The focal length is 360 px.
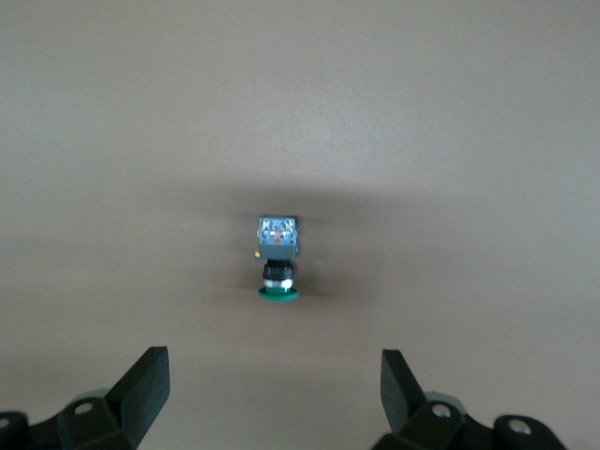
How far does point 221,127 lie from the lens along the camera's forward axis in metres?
0.34

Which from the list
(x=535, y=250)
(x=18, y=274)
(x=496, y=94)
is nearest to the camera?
(x=496, y=94)

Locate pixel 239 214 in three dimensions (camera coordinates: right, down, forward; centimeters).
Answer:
(-6.2, -1.2, 35.7)

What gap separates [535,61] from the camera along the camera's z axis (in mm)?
320

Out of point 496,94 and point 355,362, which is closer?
point 496,94

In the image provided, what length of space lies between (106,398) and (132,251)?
0.915ft

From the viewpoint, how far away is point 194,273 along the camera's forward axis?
1.211 ft

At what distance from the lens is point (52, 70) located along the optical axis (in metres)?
0.34

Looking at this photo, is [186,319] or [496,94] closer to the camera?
[496,94]

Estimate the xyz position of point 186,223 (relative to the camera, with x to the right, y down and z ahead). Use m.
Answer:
(-0.116, -0.003, 0.361)

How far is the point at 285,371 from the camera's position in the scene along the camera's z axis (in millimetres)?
381

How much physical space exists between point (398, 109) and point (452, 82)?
5.3 cm

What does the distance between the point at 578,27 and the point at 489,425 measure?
1.252 feet

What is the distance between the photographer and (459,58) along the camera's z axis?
32.3cm

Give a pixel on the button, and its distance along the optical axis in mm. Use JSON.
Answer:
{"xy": [278, 262], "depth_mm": 339}

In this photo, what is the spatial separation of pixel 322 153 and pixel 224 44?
0.13m

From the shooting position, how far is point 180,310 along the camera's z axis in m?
0.38

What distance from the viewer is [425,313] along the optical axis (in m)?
0.36
